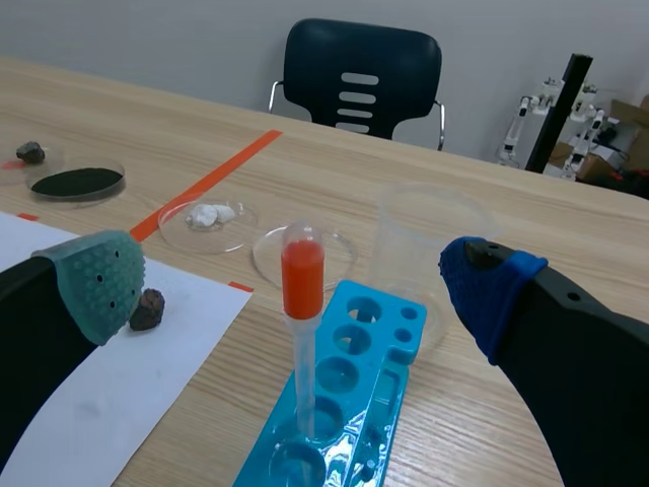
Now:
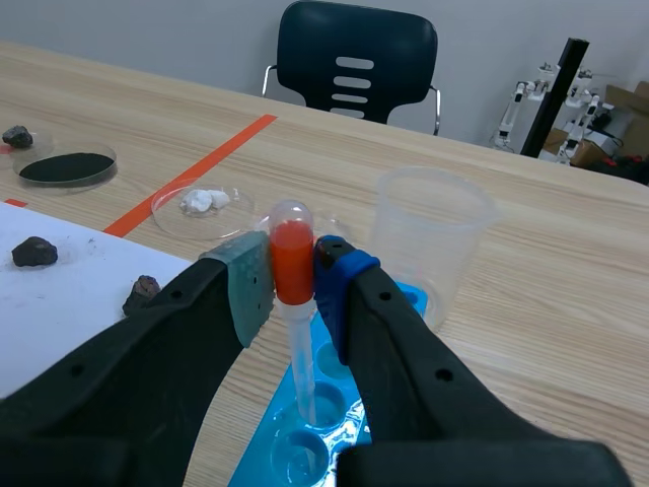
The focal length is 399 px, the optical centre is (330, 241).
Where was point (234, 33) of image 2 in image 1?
[242, 50]
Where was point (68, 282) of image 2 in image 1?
hidden
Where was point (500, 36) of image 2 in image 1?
[504, 51]
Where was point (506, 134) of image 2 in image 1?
[511, 148]
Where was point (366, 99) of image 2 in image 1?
[371, 114]
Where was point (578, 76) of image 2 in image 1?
[582, 91]
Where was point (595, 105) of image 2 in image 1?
[600, 119]
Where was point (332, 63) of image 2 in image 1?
[337, 79]
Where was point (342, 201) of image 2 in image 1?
[345, 216]
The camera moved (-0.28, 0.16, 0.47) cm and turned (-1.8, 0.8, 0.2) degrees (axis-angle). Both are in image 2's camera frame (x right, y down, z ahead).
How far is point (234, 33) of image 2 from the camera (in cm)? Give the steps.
Match in image 1: (242, 50)
Lens distortion: small
Corrected for the turn = (242, 50) rotated by (1.8, -0.8, -0.2) degrees = (234, 34)
Parallax in y = 34 - 33 = 1 px, too small to triangulate
Depth by eye ~ 118.3 cm
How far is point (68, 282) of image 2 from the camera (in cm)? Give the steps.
Match in image 1: hidden, so can't triangulate
Depth by eye ~ 28.2 cm
